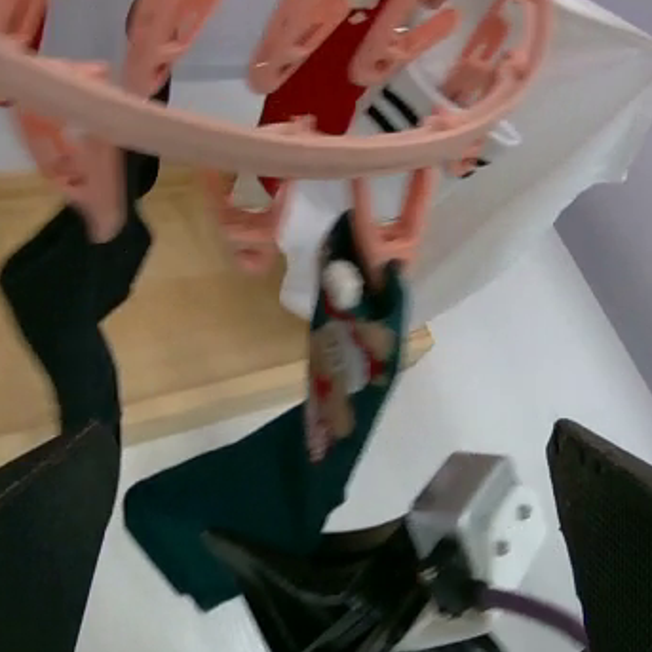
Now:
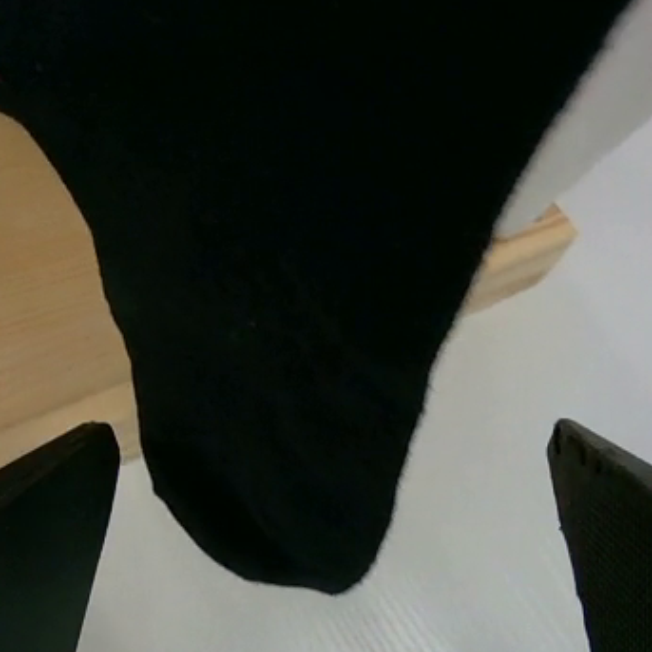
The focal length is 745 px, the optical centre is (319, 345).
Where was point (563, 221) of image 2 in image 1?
[428, 335]
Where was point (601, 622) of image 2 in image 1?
on the gripper
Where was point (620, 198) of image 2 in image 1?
[479, 320]
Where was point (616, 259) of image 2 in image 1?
[466, 360]
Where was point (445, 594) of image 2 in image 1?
hidden
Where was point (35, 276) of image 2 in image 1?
[109, 321]
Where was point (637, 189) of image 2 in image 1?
[492, 315]
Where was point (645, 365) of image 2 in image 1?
[468, 430]
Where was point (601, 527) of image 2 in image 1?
on the gripper
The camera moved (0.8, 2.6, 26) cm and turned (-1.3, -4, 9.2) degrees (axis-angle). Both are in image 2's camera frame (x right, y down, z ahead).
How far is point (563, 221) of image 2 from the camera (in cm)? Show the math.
Match in image 1: (428, 335)
Lens distortion: small
Without the rotation = (428, 335) rotated by (1.3, 4, -9.2) degrees = (477, 296)
Parallax in x = 477 − 563 = -86 px
Pixels from centre = 477 − 319 = 158 px
Depth = (focal length × move right − pixels from centre × move ahead) / parallax = (745 × 0.8 − 158 × 26) / (-86) = (596 − 4108) / (-86) = -3512 / (-86) = 40.8 cm
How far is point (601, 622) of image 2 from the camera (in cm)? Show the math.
Match in image 1: it moves with the camera, so can't triangulate
Estimated depth ≈ 12.1 cm
